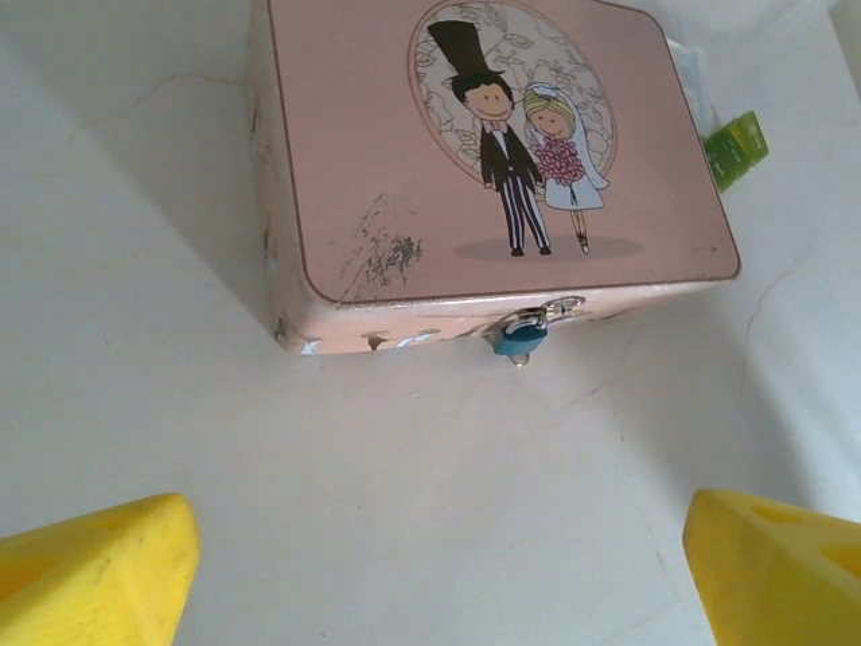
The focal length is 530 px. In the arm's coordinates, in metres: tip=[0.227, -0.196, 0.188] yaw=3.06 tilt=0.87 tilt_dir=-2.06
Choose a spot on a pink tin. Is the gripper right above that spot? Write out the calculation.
Pink tin: at (471, 162)
Going straight down, the gripper lands at: (279, 509)
Offset right in the image ≈ 0.058 m
Offset up in the image ≈ 0.148 m
Image right, in the arm's axes = (cos(yaw), sin(yaw)) = (cos(3.06), sin(3.06)) = (-0.997, 0.082)
Image up, in the arm's axes = (-sin(yaw), cos(yaw)) = (-0.082, -0.997)
Move = offset right × image right + offset up × image up = 0.058 × (-0.997, 0.082) + 0.148 × (-0.082, -0.997) = (-0.070, -0.143) m
Goal = tip + move = (0.227, -0.196) + (-0.070, -0.143) = (0.157, -0.339) m
Distance to move = √((-0.070)² + (-0.143)²) = 0.159 m
Lined up (within 0.02 m)? 0.159 ≥ 0.02, so no
